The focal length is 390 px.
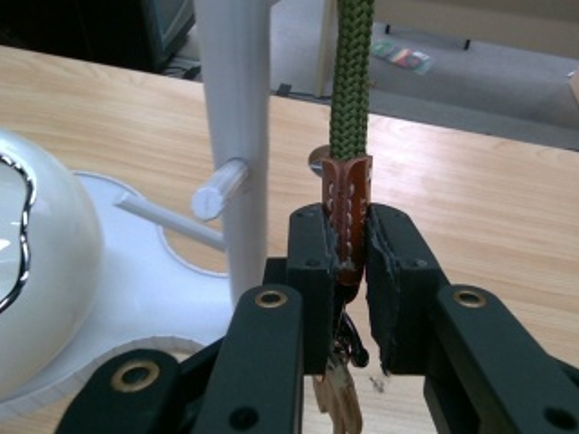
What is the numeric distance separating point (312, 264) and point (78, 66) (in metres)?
0.450

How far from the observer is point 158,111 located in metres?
0.382

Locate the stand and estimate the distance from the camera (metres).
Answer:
(234, 136), 0.124 metres

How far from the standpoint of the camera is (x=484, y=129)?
151.2 cm

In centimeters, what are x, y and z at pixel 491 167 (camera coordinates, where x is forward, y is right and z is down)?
(34.9, 18.5, -4.6)

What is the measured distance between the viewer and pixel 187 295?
239 mm

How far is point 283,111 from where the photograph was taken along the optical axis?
0.392m

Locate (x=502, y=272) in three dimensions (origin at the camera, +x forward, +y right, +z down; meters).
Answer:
(0.274, 0.154, 0.040)

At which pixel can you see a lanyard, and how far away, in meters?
[348, 212], 0.095 meters

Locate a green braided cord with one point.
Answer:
(351, 73)

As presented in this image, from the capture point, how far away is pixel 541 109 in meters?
1.633

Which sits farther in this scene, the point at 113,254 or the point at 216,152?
the point at 113,254

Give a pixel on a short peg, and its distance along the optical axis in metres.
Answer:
[221,188], 0.090 metres

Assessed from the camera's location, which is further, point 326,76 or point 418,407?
point 326,76

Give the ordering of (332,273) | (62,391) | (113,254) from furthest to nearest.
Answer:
(113,254) > (62,391) > (332,273)

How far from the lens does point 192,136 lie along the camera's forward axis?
0.360 metres

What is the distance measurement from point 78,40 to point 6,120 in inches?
44.79

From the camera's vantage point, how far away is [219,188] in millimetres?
88

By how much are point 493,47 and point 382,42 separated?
0.598m

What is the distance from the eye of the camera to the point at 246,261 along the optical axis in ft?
0.578

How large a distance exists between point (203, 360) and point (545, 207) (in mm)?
342
